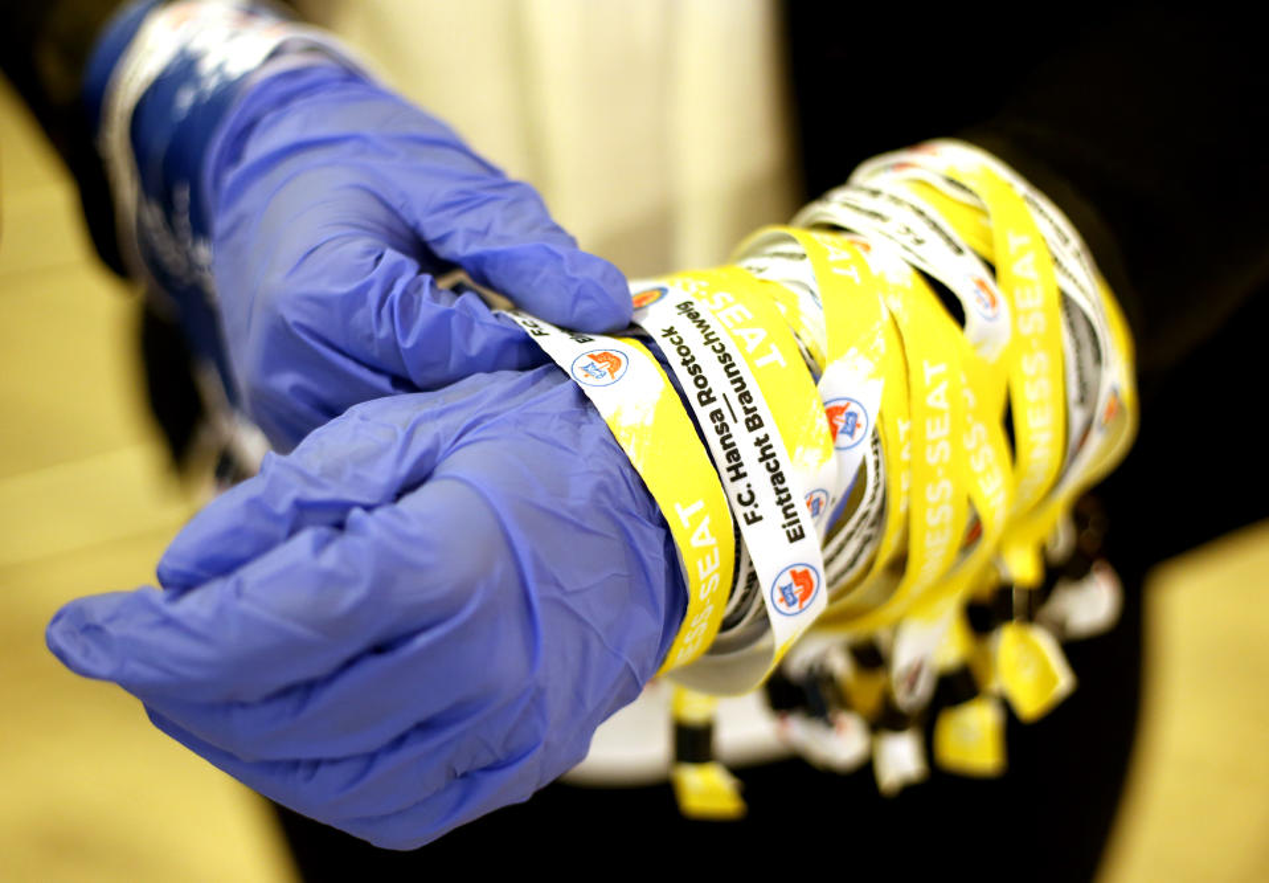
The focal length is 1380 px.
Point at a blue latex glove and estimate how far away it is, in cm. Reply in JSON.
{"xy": [402, 610], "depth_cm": 22.7}
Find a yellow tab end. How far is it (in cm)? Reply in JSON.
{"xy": [1032, 670], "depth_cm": 32.8}
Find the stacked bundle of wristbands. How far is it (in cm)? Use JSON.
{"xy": [876, 464], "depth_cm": 27.5}
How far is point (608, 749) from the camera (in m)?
0.36
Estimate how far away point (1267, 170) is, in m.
0.35
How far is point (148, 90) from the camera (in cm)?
35.7
